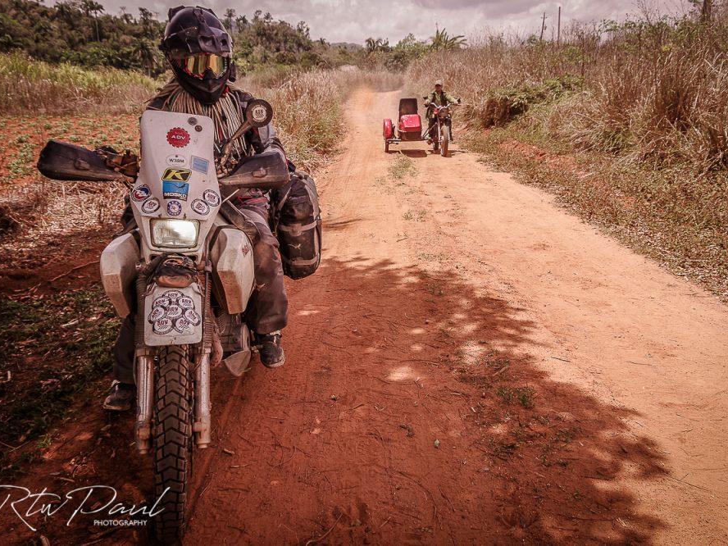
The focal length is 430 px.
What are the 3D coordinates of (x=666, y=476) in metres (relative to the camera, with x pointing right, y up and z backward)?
(1.56, -1.05, -2.13)

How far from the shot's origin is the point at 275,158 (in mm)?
2199

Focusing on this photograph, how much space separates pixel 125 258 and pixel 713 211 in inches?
262

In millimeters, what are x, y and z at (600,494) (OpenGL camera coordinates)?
(1152, -1079, -2033)

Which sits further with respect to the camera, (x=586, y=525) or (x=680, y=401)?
(x=680, y=401)

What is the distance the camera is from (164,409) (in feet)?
5.63

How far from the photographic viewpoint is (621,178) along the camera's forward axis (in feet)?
22.7

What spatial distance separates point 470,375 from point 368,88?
2844 cm

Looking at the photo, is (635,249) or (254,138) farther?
(635,249)

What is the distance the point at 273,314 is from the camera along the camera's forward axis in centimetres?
255

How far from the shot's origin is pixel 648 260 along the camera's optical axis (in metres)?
4.74

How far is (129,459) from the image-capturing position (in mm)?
2267

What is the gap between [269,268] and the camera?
2.41m

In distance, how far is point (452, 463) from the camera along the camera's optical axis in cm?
223

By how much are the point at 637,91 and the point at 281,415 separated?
872 centimetres

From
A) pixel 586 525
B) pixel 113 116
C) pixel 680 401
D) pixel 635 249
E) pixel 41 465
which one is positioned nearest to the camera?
pixel 586 525

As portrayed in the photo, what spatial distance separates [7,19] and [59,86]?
21.2 meters

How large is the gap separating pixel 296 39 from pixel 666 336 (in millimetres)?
45531

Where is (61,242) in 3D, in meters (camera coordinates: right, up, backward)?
(-3.49, 0.36, -5.04)

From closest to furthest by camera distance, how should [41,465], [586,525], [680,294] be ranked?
1. [586,525]
2. [41,465]
3. [680,294]

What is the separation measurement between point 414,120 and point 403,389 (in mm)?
9666

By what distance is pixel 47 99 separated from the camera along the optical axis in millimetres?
10398

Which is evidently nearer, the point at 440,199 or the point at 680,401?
the point at 680,401
